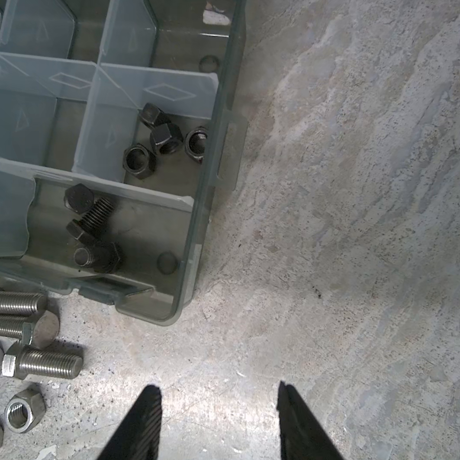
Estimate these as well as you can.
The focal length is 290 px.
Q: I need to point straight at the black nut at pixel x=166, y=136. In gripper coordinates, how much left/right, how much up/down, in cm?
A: 3 cm to the left, then 5 cm up
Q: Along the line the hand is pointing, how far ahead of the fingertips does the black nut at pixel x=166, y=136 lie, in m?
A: 0.14 m
